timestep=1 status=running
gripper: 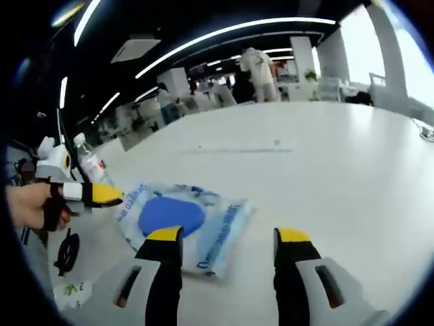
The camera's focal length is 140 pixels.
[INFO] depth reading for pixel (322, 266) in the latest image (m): 0.047
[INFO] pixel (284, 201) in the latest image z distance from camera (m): 0.174
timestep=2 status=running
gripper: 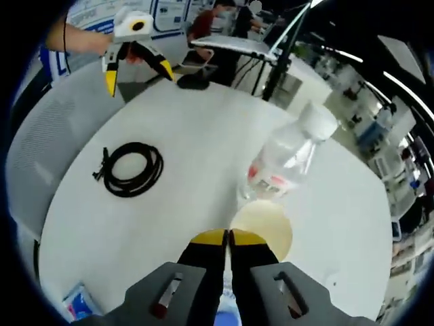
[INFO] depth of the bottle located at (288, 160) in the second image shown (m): 0.120
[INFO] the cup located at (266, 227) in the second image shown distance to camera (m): 0.129
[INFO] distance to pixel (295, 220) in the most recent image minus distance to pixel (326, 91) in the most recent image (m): -1.021
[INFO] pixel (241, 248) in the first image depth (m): 0.133
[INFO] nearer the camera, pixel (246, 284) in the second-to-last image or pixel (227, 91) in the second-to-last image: pixel (246, 284) in the second-to-last image
